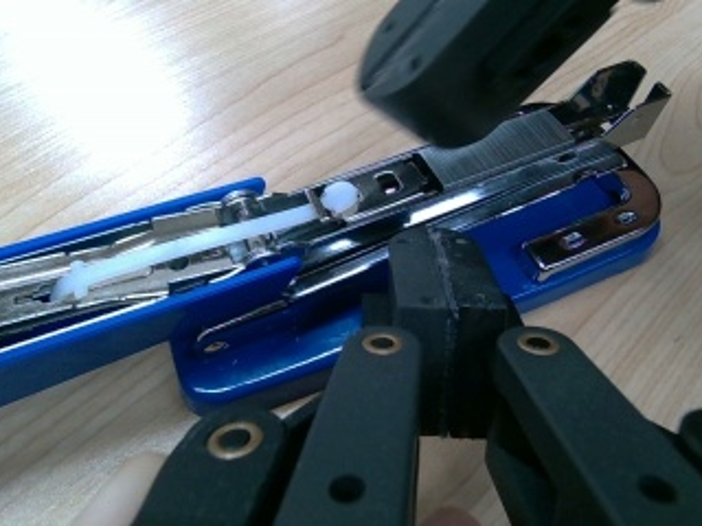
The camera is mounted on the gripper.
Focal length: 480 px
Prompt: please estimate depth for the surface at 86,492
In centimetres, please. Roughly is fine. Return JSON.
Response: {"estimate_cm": 10}

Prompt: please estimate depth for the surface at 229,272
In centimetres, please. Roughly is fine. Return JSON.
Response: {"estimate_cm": 9}

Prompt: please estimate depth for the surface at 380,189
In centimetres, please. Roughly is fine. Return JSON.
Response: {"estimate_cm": 10}

